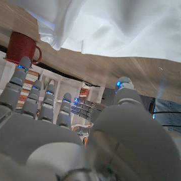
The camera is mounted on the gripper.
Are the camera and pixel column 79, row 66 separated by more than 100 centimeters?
no
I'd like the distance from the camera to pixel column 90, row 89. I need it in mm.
1112 millimeters
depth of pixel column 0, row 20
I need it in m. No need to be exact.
0.25 meters
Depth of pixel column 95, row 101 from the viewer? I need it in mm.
1180 millimeters
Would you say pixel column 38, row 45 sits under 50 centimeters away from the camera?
yes
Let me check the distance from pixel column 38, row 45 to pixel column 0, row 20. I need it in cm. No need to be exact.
13 centimeters
